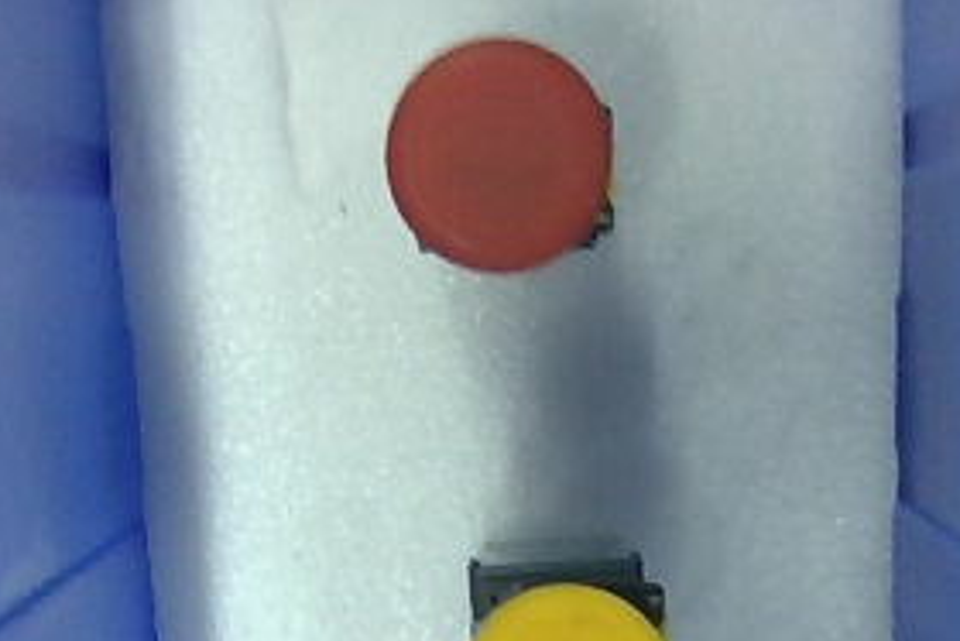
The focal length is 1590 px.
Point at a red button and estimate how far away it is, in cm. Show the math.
Pixel: (498, 131)
Edges: (500, 39), (500, 269)
Span in pixels = 269 − 39 = 230 px
Physical span ≈ 3.7 cm
Depth = focal length × physical span ÷ span in pixels = 1590 × 3.7 ÷ 230 = 25.6 cm
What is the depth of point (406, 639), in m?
0.356
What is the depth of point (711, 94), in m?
0.334
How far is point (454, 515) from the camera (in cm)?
35.1
